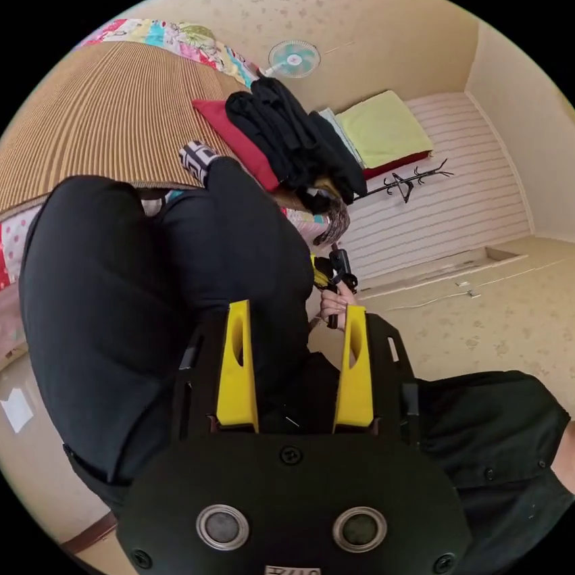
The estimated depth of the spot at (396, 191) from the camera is 222 cm.
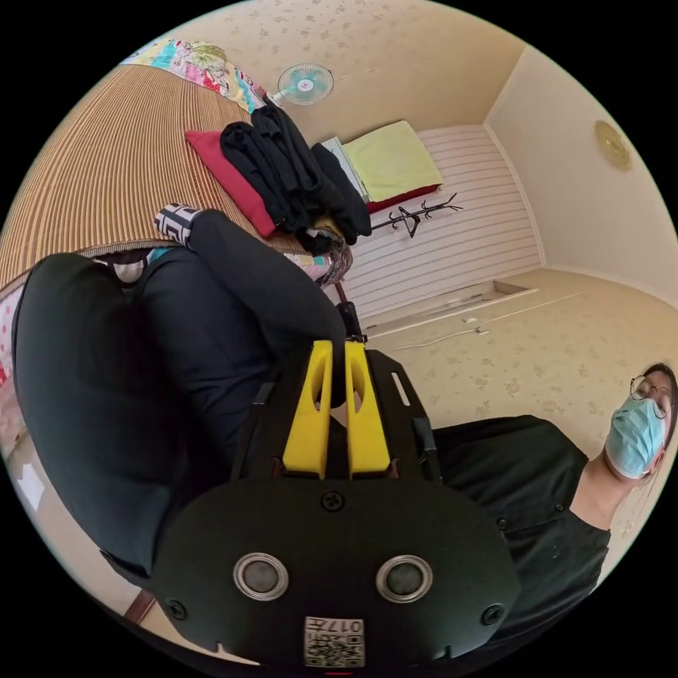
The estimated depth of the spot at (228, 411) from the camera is 24 cm.
